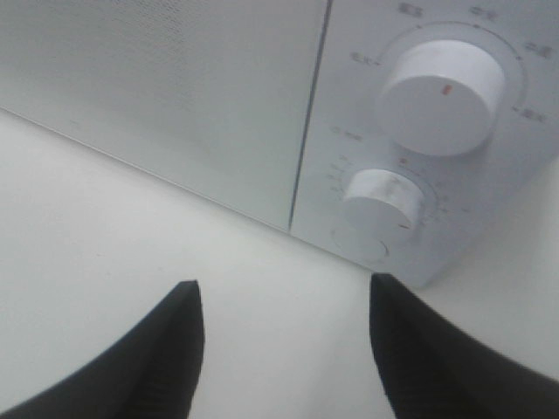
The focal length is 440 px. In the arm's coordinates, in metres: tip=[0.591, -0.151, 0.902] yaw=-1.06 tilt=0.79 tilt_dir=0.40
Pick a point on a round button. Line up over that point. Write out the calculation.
Round button: pixel (362, 249)
Spot straight below the gripper: (241, 353)
Error right in the picture: about 0.070 m
Error up in the picture: about 0.058 m
Picture right, in the arm's axes = (cos(yaw), sin(yaw)) = (cos(-1.06), sin(-1.06)) = (0.489, -0.872)
Picture up, in the arm's axes = (-sin(yaw), cos(yaw)) = (0.872, 0.489)
Move = error right * picture right + error up * picture up = 0.070 * (0.489, -0.872) + 0.058 * (0.872, 0.489) = (0.085, -0.033) m
Target = tip + move = (0.591, -0.151) + (0.085, -0.033) = (0.676, -0.184) m
Length of the move = sqrt(0.085^2 + (-0.033)^2) = 0.091 m
Lined up already (within 0.02 m)? 0.091 >= 0.02, so no
